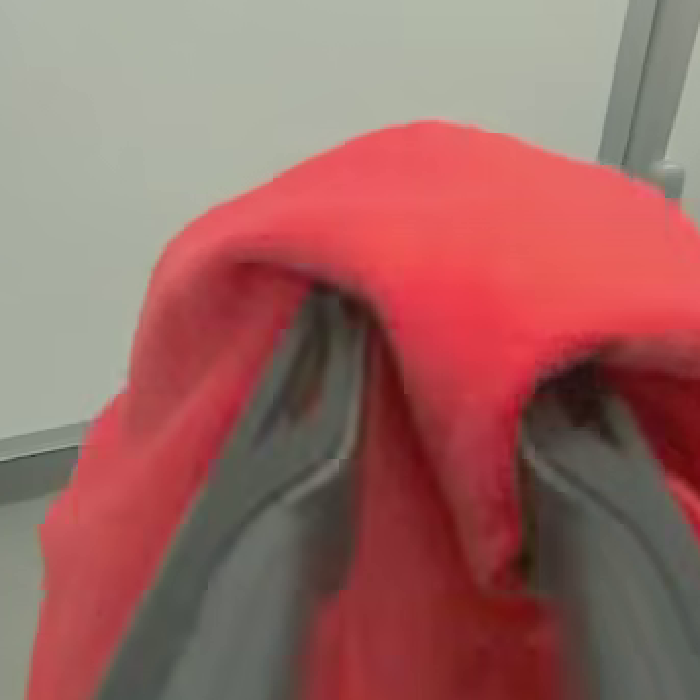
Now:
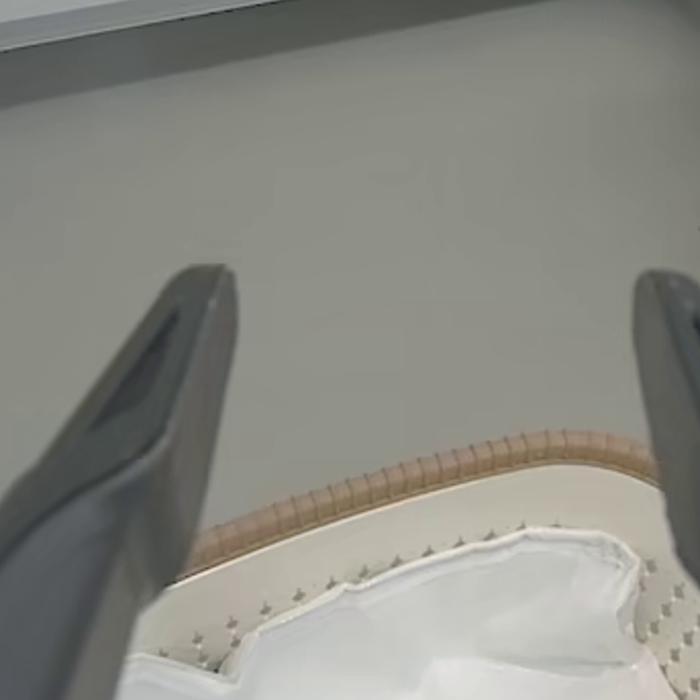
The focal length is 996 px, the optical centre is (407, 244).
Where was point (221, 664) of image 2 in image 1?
out of view
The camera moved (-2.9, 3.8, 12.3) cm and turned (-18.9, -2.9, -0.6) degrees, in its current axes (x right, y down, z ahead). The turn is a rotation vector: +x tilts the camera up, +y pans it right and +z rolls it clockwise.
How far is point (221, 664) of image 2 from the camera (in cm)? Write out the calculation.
Same point in image 1: out of view, so can't triangulate
Estimated depth: about 34.9 cm
